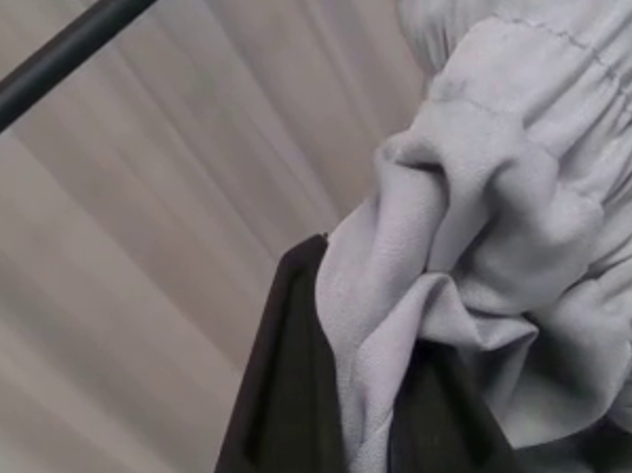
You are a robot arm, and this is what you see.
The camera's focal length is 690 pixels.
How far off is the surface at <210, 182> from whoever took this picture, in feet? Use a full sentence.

In camera coordinates, the surface at <210, 182> has a depth of 4.1 ft.

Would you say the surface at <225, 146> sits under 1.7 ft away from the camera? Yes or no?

No.

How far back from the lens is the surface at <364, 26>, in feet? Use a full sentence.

The camera is separated from the surface at <364, 26> by 4.7 ft.

